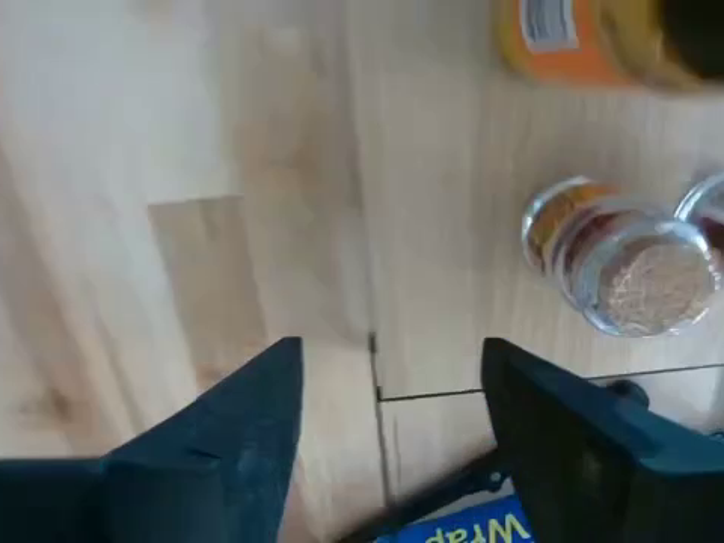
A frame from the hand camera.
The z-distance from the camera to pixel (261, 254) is 9.5 inches.
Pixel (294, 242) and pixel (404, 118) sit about 3.5 inches from each other.
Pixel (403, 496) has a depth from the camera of 12.0 inches.
